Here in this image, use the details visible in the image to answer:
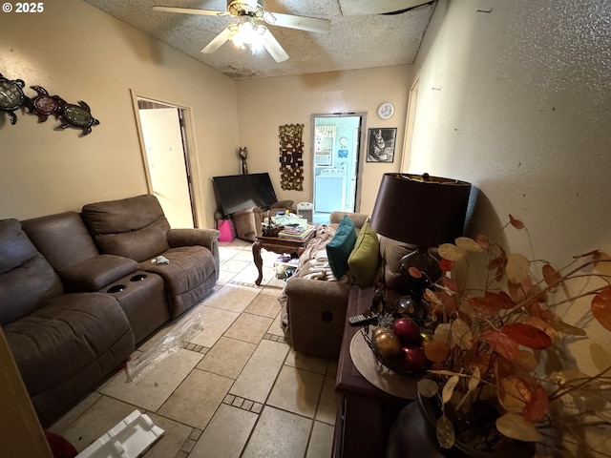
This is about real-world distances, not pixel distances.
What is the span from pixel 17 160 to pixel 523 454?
9.51ft

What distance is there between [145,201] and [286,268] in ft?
5.42

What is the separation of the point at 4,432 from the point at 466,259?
141 centimetres

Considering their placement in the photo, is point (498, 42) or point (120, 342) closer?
point (498, 42)

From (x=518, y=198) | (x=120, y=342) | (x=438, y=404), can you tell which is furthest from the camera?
(x=120, y=342)

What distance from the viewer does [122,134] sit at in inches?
94.2

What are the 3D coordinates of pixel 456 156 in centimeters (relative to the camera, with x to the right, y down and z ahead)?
(79, -37, 124)

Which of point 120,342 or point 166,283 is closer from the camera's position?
point 120,342

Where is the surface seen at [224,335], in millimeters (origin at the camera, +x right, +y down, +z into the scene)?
(-634, 836, 1875)

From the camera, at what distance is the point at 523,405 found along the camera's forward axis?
36 centimetres

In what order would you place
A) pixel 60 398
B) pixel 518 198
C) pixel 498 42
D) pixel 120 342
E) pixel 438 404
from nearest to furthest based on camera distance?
1. pixel 438 404
2. pixel 518 198
3. pixel 498 42
4. pixel 60 398
5. pixel 120 342

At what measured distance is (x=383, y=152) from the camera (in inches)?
149

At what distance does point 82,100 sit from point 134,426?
2.49 meters

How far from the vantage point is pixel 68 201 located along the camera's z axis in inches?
78.7

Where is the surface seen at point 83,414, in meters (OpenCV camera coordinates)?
(-1.20, 1.00, 1.29)

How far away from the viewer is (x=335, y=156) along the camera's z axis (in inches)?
228

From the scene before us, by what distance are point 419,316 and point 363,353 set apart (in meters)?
0.34

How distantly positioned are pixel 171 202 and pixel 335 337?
3.16 metres

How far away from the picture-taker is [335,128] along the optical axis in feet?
18.6

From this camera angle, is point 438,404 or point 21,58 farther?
point 21,58

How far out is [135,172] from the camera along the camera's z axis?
8.34 ft

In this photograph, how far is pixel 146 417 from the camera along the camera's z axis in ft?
4.11

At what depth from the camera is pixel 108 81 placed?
87.8 inches
